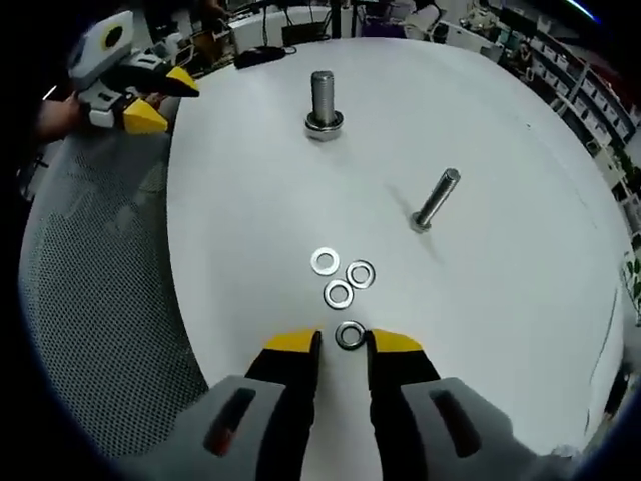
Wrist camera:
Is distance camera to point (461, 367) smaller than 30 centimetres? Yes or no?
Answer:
Yes
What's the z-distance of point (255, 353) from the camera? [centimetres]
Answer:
About 12 centimetres
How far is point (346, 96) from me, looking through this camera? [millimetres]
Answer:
About 231 millimetres
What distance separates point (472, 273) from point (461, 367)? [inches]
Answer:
About 3 inches
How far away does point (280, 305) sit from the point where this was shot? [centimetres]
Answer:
About 13 centimetres
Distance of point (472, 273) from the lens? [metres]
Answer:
About 0.14 metres
